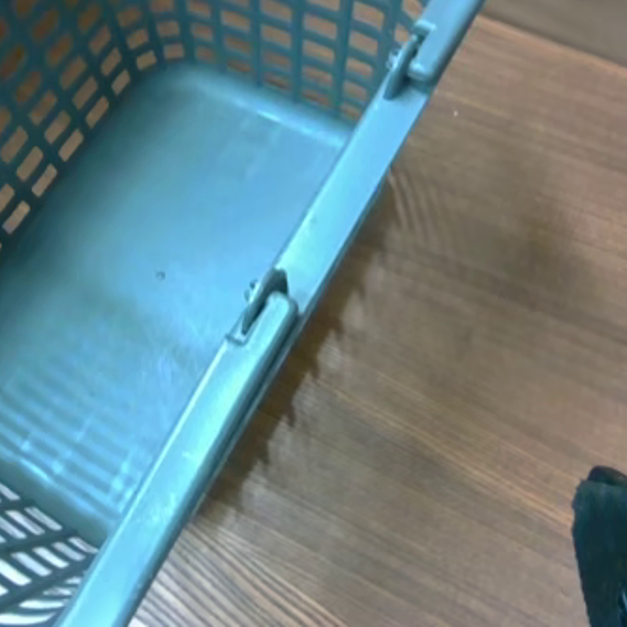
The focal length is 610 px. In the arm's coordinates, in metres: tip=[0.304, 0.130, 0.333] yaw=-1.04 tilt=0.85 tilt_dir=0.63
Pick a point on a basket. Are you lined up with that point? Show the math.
Basket: pixel (25, 158)
Going straight down, the gripper lands at: (308, 532)
Gap right in the image ≈ -0.202 m
Gap up in the image ≈ 0.254 m
Image right, in the arm's axes = (cos(yaw), sin(yaw)) = (cos(-1.04), sin(-1.04)) = (0.506, -0.862)
Image up, in the arm's axes = (-sin(yaw), cos(yaw)) = (0.862, 0.506)
Move = gap right × image right + gap up × image up = -0.202 × (0.506, -0.862) + 0.254 × (0.862, 0.506) = (0.117, 0.303) m
Target = tip + move = (0.304, 0.130) + (0.117, 0.303) = (0.421, 0.433) m
Distance to move = √(0.117² + 0.303²) = 0.325 m
Lined up (within 0.02 m)? 0.325 ≥ 0.02, so no
